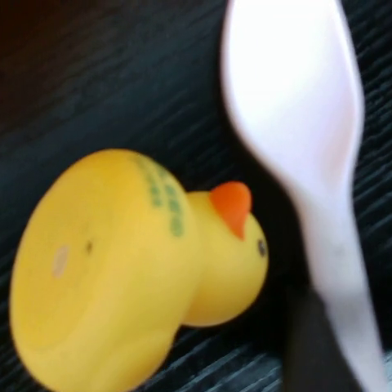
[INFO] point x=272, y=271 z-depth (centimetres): 13
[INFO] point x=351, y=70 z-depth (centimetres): 13
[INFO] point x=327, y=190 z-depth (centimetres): 13
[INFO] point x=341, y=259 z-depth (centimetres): 13
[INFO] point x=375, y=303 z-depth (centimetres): 14
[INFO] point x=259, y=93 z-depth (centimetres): 13
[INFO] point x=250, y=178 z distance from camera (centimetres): 13
